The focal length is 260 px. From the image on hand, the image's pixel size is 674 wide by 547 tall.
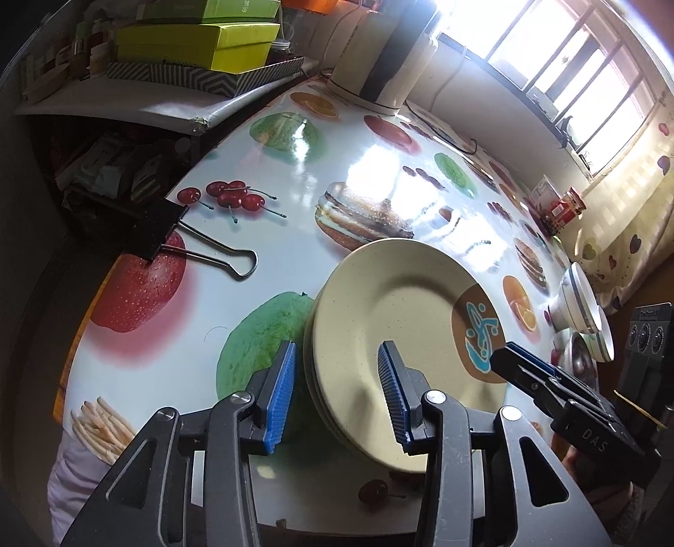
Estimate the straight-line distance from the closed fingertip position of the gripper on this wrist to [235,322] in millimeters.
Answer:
59

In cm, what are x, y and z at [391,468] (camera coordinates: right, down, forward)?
(2.8, 9.2, 10.1)

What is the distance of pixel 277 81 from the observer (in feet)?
1.107

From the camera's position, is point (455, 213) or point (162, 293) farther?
point (455, 213)

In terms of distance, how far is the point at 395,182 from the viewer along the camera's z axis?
26.9 cm

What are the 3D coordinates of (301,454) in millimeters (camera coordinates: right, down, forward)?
(-18, 94, 117)

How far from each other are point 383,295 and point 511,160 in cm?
76.0

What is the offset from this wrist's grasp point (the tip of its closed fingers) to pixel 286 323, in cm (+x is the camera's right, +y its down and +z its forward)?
(-2.9, -1.0, 2.2)

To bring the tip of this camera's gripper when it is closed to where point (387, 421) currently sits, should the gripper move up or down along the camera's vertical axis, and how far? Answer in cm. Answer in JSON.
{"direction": "down", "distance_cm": 3.4}

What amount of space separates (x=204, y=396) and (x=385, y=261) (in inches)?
5.09

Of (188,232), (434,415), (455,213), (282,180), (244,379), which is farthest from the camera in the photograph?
(455,213)

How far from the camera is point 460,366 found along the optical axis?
0.151m

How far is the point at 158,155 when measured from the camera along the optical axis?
1.399ft

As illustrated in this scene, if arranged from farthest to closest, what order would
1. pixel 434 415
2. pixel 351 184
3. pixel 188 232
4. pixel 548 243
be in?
pixel 548 243
pixel 351 184
pixel 188 232
pixel 434 415

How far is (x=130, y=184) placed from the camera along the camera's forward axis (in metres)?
0.404

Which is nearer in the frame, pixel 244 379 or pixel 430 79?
pixel 244 379

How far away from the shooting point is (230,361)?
5.09 inches

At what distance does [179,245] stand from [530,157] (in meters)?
0.875

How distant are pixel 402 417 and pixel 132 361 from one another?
0.448 ft

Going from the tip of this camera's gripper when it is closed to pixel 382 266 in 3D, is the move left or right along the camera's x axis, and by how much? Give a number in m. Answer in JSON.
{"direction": "right", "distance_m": 0.028}

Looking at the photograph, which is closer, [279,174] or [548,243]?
[279,174]

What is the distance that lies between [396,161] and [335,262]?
191 mm

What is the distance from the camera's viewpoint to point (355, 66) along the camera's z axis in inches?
12.25

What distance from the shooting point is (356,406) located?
4.39 inches

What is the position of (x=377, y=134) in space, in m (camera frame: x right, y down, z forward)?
(0.059, -0.208, 0.318)

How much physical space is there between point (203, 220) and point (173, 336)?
0.279 ft

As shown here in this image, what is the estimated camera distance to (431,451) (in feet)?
0.200
